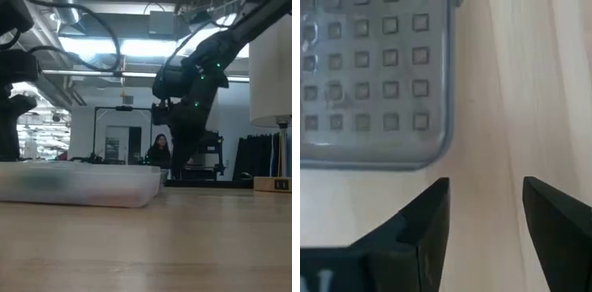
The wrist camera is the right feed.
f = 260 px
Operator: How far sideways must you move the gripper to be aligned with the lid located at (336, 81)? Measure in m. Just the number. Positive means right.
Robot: -0.084
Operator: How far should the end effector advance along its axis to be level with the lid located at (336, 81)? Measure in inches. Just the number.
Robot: 2.3
